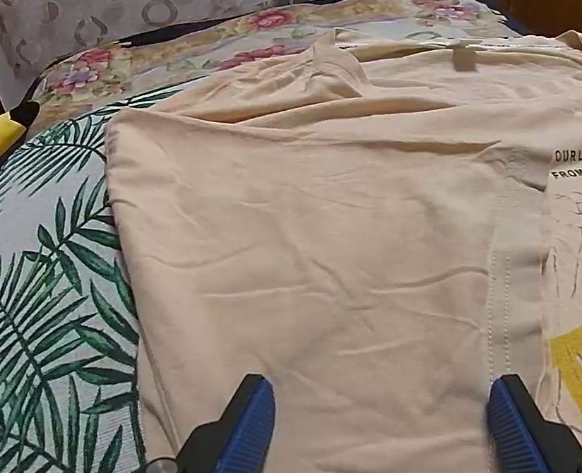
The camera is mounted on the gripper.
**Is it the case that the spot at pixel x=219, y=458 lies farther from the camera than the spot at pixel x=352, y=253?
A. Yes B. No**
B. No

**Is it the case that the spot at pixel x=192, y=11 lies farther from the camera than the peach T-shirt @ x=359, y=241?
A. No B. Yes**
B. Yes

**Is it the case that the spot at pixel x=276, y=218 lies farther from the camera than the spot at pixel x=332, y=274?
A. Yes B. No**
A. Yes

**Is it the case that the spot at pixel x=407, y=36 lies farther from the camera than the leaf-print cloth @ x=27, y=326?
A. No B. Yes**
B. Yes

